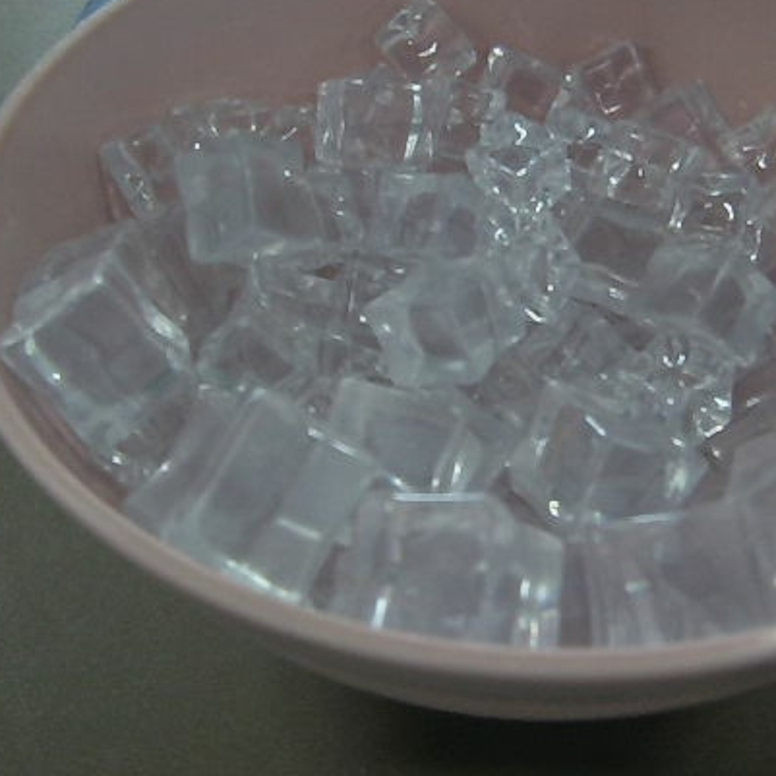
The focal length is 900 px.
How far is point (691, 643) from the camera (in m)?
0.100
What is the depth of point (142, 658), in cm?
19.5
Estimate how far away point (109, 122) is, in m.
0.198
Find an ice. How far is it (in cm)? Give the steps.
Pixel: (434, 564)
Endpoints: (347, 551), (560, 578)
Apparent size = sqrt((560 - 347)^2 + (578 - 551)^2) = 215 px
True size ≈ 3.2 cm
Depth = focal length * true size / apparent size = 900 * 3.2 / 215 = 13.4 cm
